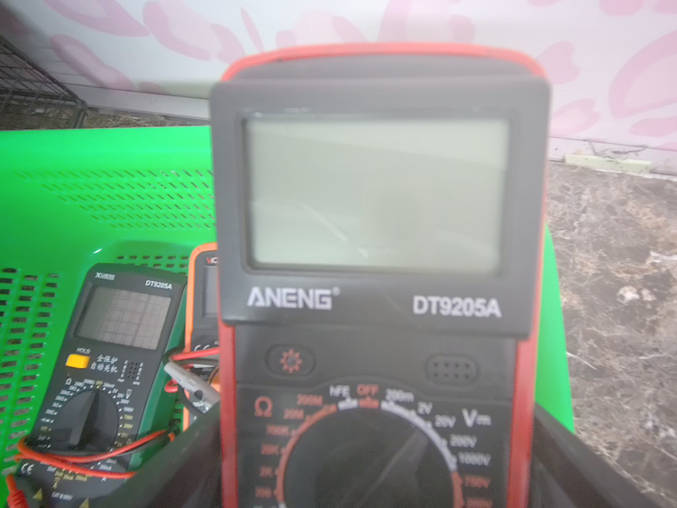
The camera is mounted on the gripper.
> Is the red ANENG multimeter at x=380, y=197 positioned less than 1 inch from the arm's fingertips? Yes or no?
no
